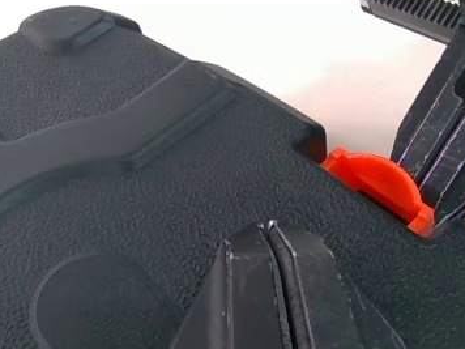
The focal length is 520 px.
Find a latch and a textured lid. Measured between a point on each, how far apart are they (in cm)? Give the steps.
Latch: pixel (374, 177), depth ≈ 12.2 cm
Textured lid: pixel (4, 239), depth ≈ 11.4 cm
Difference in the image plane ≈ 8.5 cm
Depth difference = 12.2 - 11.4 = 0.8 cm
Total distance = sqrt(difference in the image plane^2 + depth difference^2) = sqrt(8.5^2 + 0.8^2) = 8.5 cm
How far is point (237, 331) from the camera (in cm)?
6.4
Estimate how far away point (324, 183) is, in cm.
11.8
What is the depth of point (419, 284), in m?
0.11
